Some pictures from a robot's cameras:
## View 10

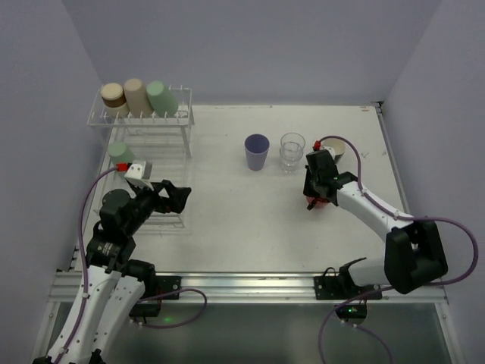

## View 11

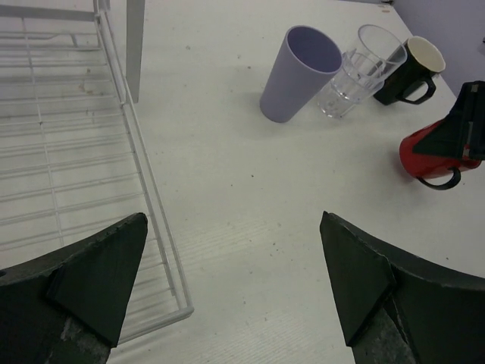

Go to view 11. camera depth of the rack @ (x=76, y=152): 14.1 inches
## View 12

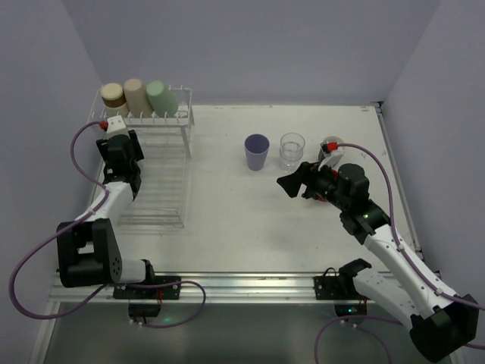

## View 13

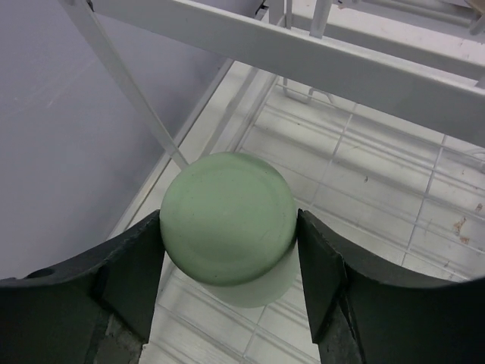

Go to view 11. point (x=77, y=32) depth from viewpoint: 16.9 inches
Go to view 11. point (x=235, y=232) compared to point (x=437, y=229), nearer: point (x=235, y=232)
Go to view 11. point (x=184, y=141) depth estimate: 16.3 inches
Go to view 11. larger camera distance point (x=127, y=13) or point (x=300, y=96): point (x=300, y=96)
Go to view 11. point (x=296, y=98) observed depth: 16.7 inches
